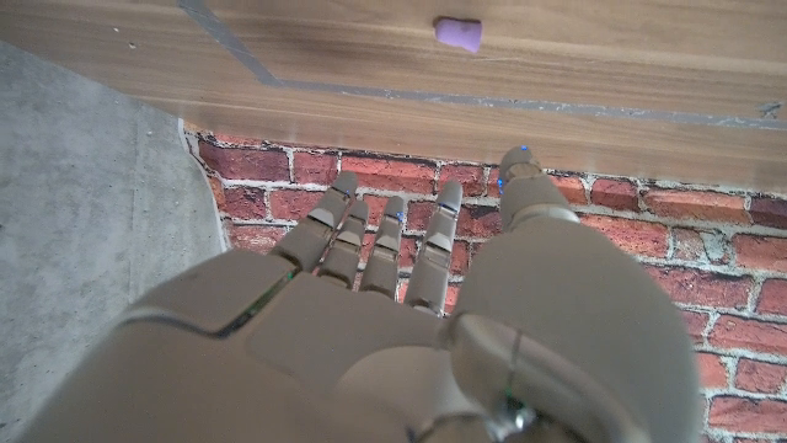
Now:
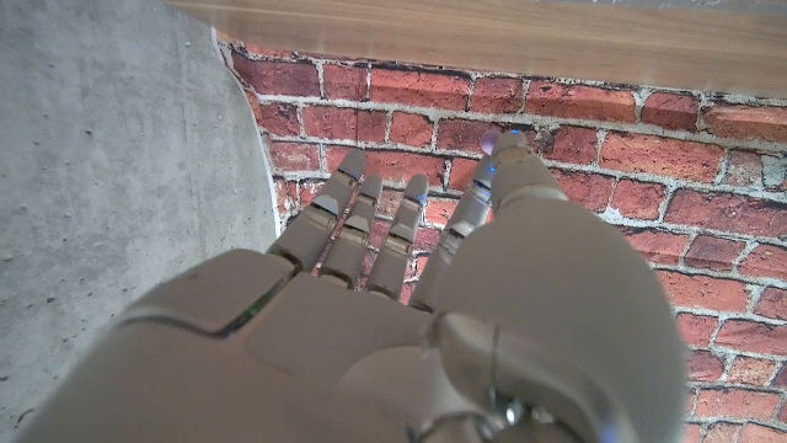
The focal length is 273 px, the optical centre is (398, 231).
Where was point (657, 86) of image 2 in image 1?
[599, 173]
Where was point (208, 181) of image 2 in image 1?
[152, 271]
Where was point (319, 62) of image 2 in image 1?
[289, 150]
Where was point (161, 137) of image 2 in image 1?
[99, 226]
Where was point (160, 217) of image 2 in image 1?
[78, 319]
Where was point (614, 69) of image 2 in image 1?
[562, 160]
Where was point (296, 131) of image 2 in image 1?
[262, 214]
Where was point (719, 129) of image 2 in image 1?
[659, 210]
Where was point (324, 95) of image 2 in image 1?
[293, 180]
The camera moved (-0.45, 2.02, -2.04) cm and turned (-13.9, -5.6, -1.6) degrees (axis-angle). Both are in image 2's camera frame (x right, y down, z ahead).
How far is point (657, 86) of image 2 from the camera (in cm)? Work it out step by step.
Same point in image 1: (599, 173)
Lens distortion: small, but non-square pixels can throw off triangulation
Depth ~ 44.8 cm
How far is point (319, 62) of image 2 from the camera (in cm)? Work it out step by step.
Same point in image 1: (289, 150)
Lens distortion: small, but non-square pixels can throw off triangulation
Depth ~ 52.9 cm
